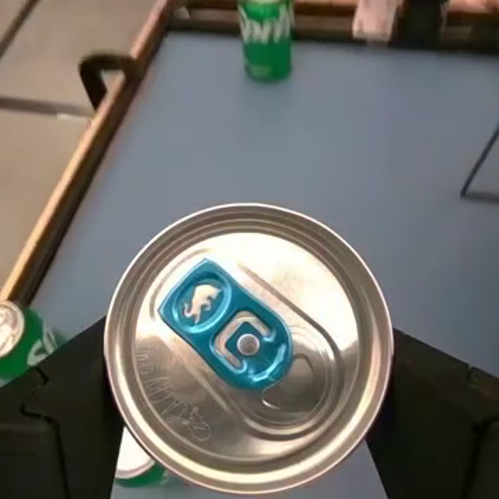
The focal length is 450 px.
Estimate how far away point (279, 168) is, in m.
0.553
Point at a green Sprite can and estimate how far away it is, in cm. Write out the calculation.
Location: (265, 33)
Edge pixels: (243, 40), (290, 40)
Apparent size = 290 - 243 = 47 px
Actual size ≈ 5.9 cm
Distance = focal length * actual size / apparent size = 450 * 5.9 / 47 = 56.5 cm
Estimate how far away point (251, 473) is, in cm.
8.0
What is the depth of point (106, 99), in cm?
62.1
